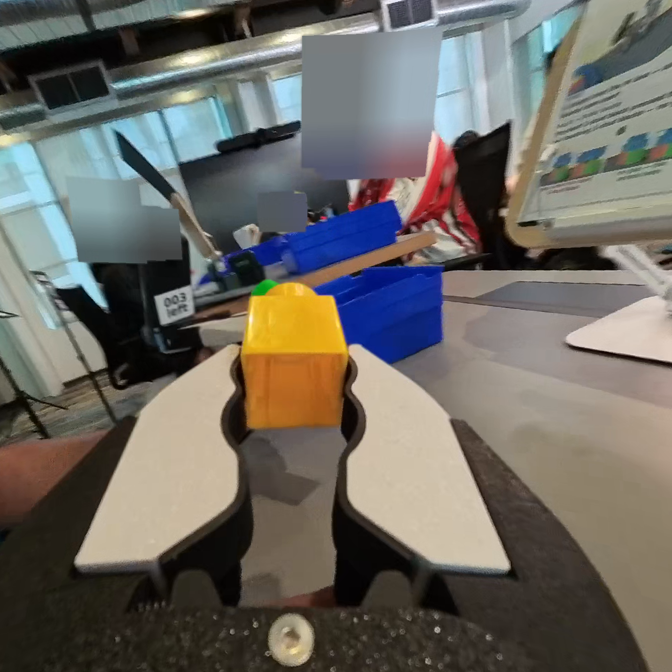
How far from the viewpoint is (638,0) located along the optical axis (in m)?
0.385

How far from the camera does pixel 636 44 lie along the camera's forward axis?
37.6 centimetres

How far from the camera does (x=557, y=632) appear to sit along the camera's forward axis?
5.3cm

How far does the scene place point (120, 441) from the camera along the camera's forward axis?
0.257 ft

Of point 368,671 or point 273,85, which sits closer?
point 368,671

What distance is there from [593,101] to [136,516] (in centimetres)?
49.2

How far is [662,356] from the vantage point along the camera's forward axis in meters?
0.365

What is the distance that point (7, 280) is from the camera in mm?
4145

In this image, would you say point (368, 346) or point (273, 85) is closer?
point (368, 346)

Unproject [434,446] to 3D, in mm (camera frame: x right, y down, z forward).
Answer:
(22, 26, 86)

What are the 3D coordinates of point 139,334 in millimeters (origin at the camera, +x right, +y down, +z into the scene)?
(-1097, 7, 2010)

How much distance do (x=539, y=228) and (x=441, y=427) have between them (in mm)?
395

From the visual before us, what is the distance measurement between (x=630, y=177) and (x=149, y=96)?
497.1 cm

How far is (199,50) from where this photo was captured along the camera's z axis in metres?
4.096

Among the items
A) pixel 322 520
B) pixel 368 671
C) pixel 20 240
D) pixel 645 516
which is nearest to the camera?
pixel 368 671

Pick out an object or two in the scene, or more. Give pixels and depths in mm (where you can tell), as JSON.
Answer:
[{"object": "yellow one-stud block", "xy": [294, 371], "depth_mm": 115}, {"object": "green block", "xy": [261, 288]}]

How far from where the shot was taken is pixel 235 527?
2.57 inches

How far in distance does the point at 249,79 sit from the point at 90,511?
221.20 inches
